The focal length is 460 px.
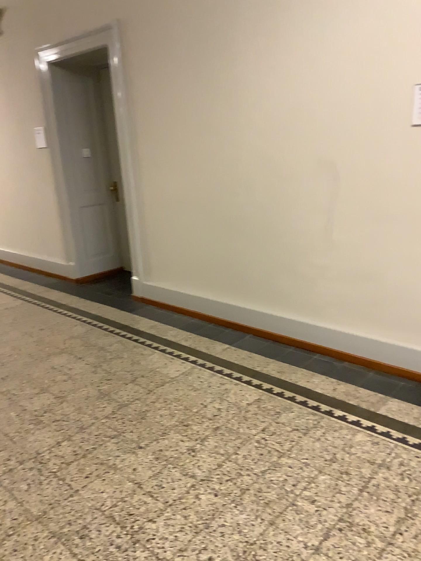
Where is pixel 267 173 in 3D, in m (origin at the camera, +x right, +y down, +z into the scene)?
(0.41, -0.72, 3.32)

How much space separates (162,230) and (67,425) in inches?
81.5

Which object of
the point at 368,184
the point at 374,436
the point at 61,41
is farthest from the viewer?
the point at 61,41

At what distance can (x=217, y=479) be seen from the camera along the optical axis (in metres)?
2.16

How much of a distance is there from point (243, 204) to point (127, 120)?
139 centimetres

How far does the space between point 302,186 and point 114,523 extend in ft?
7.51

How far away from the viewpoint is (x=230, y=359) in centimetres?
333

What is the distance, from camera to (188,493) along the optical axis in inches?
82.4

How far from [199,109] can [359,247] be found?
164cm

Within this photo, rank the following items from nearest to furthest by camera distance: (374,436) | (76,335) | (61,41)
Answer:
1. (374,436)
2. (76,335)
3. (61,41)

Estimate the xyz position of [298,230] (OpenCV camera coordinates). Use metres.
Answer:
(0.62, -0.31, 3.27)

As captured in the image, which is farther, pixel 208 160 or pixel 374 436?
pixel 208 160

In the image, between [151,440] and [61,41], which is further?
[61,41]

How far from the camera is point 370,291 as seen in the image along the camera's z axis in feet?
9.91

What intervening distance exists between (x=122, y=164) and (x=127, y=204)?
37 centimetres

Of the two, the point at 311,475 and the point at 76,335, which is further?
the point at 76,335

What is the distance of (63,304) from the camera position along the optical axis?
4.62m

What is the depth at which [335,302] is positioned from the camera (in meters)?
3.20

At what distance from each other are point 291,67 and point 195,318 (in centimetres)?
214

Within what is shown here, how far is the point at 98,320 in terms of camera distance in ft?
13.8

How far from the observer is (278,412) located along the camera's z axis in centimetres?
267

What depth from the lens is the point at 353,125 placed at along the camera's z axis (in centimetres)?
282

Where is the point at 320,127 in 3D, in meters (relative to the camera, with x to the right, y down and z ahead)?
(0.71, -0.94, 2.96)
